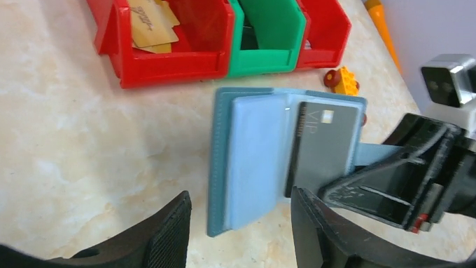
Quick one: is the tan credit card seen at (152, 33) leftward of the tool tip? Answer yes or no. Yes
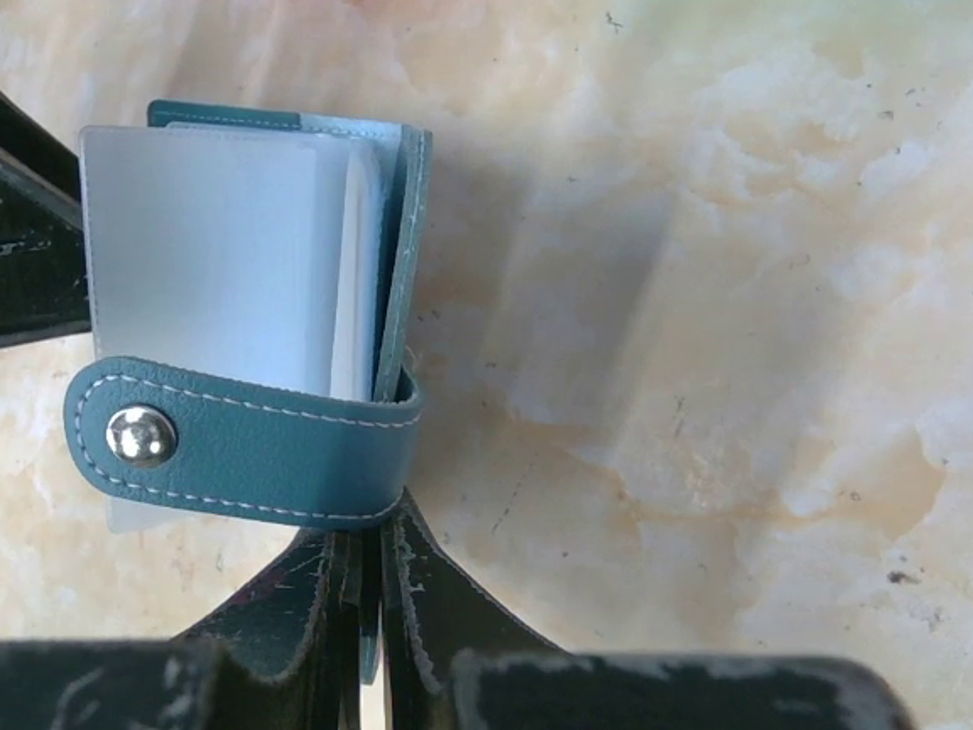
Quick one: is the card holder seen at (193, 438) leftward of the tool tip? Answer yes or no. Yes
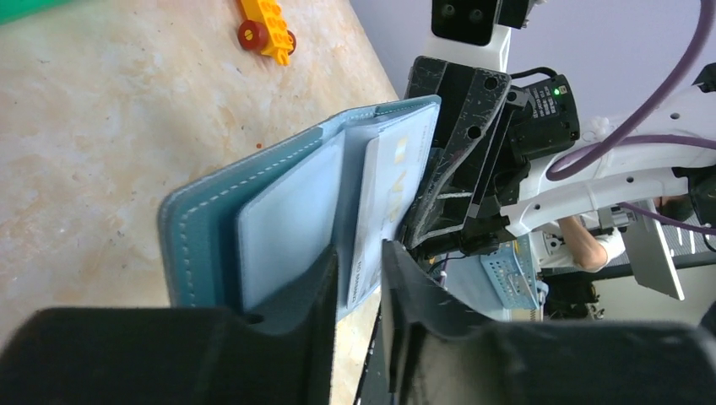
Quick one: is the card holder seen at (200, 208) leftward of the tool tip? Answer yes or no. Yes
